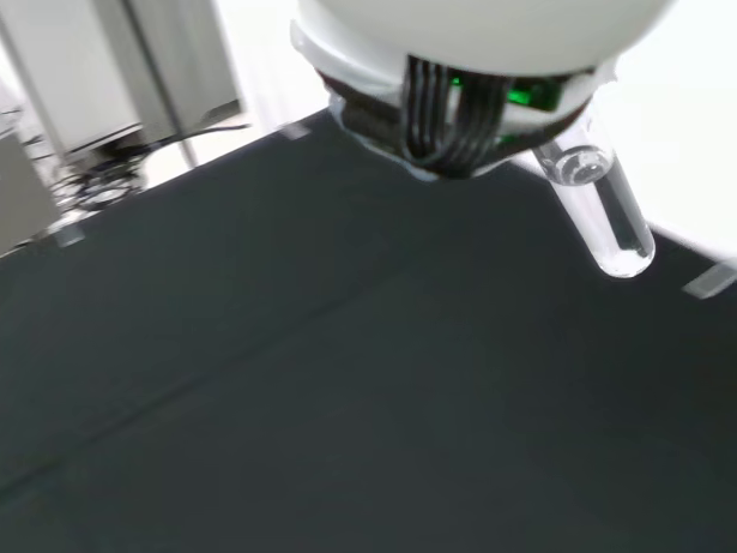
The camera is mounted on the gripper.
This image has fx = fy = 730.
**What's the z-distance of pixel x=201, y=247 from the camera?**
73.4 cm

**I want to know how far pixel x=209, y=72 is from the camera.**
256.0 cm

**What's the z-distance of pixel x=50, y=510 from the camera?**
51.3 cm

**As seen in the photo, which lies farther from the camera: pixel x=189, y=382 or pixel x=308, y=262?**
pixel x=308, y=262

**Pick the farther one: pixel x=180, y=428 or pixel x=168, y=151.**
pixel x=168, y=151

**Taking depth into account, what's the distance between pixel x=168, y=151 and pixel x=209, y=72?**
31.4 cm

